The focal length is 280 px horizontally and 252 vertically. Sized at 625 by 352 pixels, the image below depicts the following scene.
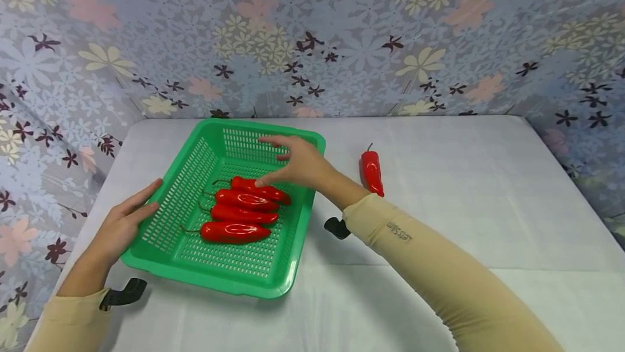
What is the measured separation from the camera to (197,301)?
17.89 inches

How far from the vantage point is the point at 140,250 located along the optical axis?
1.348 ft

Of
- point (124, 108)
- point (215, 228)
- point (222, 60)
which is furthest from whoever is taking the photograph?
point (124, 108)

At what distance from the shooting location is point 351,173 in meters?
0.645

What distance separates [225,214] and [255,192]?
0.251 ft

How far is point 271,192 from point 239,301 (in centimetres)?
22.1

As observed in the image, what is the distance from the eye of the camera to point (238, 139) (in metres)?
0.590

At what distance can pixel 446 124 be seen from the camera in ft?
2.492

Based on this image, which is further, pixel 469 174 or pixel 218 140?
pixel 469 174

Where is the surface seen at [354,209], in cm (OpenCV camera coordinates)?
(5.2, 4.6, 36.4)

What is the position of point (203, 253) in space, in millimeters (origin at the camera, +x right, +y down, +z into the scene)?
(-202, 160, 506)

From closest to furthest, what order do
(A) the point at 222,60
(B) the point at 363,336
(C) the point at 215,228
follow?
(B) the point at 363,336, (C) the point at 215,228, (A) the point at 222,60

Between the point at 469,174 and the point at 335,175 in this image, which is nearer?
the point at 335,175

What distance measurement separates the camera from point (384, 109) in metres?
0.737

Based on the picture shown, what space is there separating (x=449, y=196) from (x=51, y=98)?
2.711 feet

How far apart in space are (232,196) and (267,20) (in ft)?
1.143

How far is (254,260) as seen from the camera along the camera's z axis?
506 millimetres

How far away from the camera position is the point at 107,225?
38.4cm

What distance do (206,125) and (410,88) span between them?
0.451 m

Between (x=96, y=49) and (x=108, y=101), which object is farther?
(x=108, y=101)

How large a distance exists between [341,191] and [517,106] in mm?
630

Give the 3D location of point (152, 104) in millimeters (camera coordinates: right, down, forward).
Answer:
(-395, -196, 664)

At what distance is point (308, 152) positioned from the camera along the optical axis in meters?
0.423
